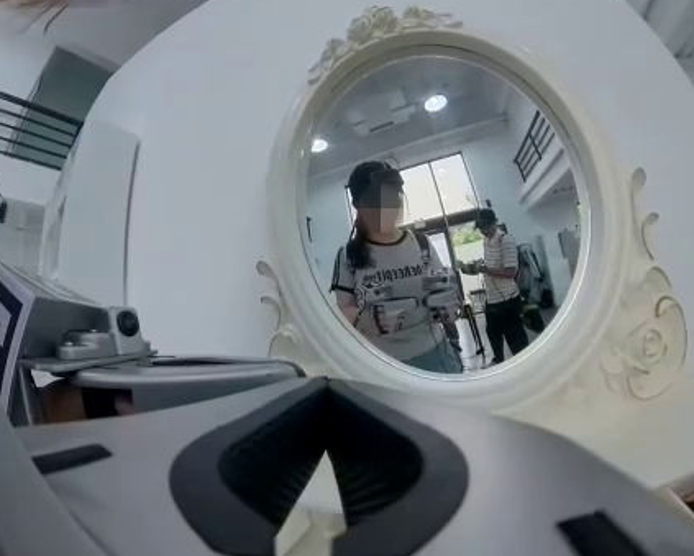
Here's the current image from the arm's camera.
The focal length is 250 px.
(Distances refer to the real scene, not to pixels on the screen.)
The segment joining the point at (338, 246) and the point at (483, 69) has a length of 393 mm.
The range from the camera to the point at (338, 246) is 401 mm.
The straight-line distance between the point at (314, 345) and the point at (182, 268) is 445 mm.
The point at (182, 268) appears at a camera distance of 570 mm.
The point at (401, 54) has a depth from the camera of 338 mm.
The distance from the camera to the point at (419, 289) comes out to 367 mm.
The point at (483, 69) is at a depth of 300 mm.
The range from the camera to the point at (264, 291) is 421 mm.
